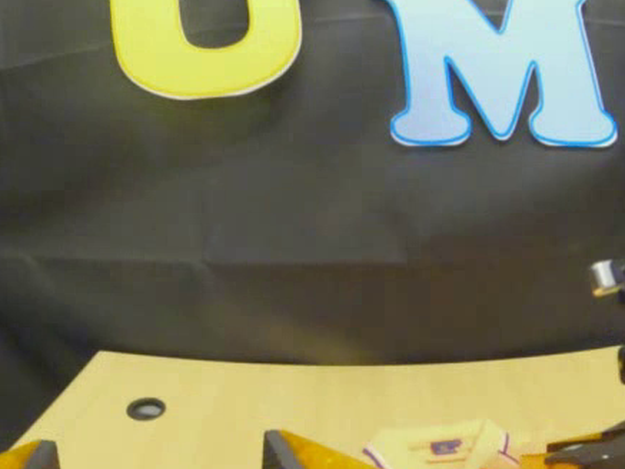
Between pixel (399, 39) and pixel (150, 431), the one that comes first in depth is pixel (150, 431).
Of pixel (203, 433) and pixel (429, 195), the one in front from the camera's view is pixel (203, 433).
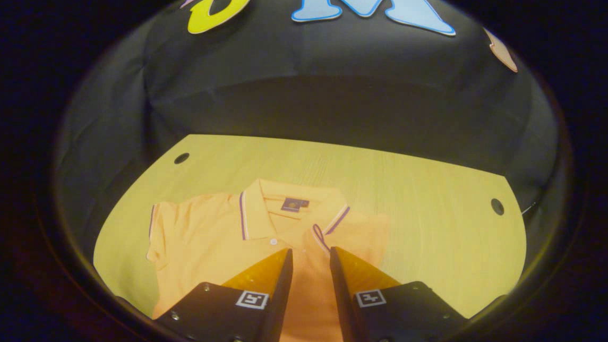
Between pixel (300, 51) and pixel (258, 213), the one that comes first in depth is pixel (258, 213).
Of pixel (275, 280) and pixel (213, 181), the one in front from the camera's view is pixel (275, 280).
